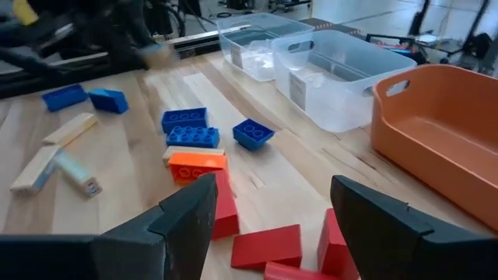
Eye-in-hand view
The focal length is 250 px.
Measure how far the red block @ (272,245) is from the gripper's fingertips.
A. 5.1 inches B. 3.3 inches
A. 5.1 inches

Measure how far the orange studded block @ (191,164) is from the gripper's fingertips.
A. 7.4 inches B. 12.8 inches
A. 7.4 inches

Measure how far the blue block @ (253,133) is from the gripper's fingertips.
A. 9.0 inches B. 5.0 inches
A. 9.0 inches

